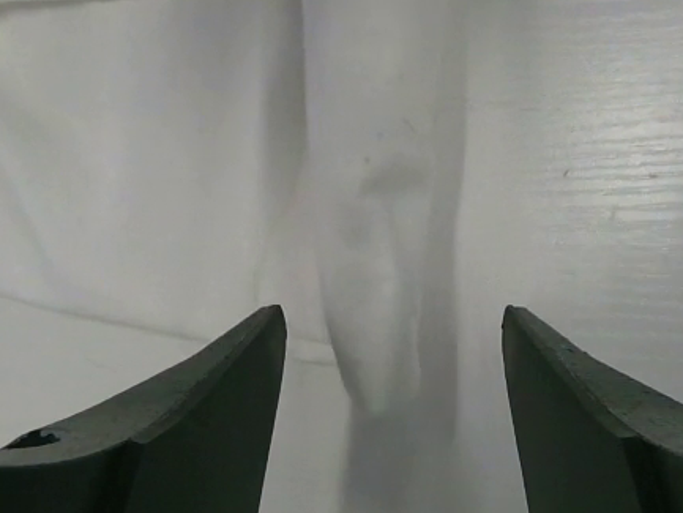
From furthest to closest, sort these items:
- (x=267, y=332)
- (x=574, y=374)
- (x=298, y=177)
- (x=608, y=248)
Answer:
(x=298, y=177) > (x=608, y=248) > (x=267, y=332) > (x=574, y=374)

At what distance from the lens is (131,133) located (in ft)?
0.772

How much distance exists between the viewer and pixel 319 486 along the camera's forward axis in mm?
199

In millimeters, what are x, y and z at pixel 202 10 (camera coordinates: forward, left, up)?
(224, 49, 86)

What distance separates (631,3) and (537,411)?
116mm

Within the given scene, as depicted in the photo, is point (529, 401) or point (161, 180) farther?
point (161, 180)

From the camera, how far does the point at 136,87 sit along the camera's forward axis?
0.769 feet

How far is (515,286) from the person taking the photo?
175 millimetres

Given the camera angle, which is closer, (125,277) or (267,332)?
(267,332)

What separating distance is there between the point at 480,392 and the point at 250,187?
10.1 cm

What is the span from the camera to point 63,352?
248 millimetres

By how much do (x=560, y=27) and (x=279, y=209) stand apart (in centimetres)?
10.3

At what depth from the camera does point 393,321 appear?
18.1 centimetres

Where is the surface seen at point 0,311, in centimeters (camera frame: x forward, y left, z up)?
(26.5, 13.7, -2.2)

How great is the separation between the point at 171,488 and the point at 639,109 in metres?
0.146

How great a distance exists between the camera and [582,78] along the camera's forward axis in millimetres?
169

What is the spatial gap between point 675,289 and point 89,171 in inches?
8.04

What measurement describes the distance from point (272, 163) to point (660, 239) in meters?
0.122

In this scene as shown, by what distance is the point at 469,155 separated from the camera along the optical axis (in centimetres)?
18.1

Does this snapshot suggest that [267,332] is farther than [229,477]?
Yes

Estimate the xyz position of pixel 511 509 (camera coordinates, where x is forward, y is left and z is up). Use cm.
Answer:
(17.3, -4.7, -7.0)

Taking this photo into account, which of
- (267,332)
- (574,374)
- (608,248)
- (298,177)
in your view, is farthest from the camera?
(298,177)

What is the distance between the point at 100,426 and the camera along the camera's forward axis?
0.283ft
